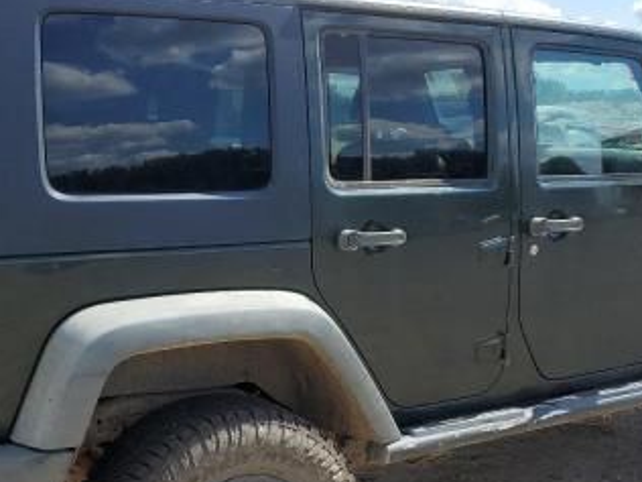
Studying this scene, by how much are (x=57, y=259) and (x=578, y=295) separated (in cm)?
200

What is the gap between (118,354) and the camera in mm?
2534

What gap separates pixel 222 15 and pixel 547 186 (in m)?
1.36

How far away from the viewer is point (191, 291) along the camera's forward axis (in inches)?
110

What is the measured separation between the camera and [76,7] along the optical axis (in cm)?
265

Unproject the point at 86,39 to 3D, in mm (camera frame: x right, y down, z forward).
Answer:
(-611, -521, 2680)

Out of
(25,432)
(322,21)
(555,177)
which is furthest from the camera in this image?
(555,177)

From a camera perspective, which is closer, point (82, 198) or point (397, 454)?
point (82, 198)

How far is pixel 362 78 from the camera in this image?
10.5 ft

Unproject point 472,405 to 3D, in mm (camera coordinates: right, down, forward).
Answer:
(530, 576, 3528)

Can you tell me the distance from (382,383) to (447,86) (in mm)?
1010

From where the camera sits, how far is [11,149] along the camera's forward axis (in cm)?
254

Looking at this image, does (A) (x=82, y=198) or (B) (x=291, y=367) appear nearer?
(A) (x=82, y=198)

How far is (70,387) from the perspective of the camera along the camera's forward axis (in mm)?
2494

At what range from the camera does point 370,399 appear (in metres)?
3.06

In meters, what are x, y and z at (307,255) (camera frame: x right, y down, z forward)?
(-0.04, 0.04, 3.01)

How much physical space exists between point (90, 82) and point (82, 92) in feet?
0.12

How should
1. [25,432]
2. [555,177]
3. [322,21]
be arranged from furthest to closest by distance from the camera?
[555,177], [322,21], [25,432]

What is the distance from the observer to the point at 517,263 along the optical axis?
3534 mm

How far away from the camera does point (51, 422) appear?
2.50m

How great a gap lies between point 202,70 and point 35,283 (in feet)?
2.53

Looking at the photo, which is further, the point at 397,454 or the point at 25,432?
the point at 397,454

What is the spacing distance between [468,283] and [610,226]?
0.74 meters
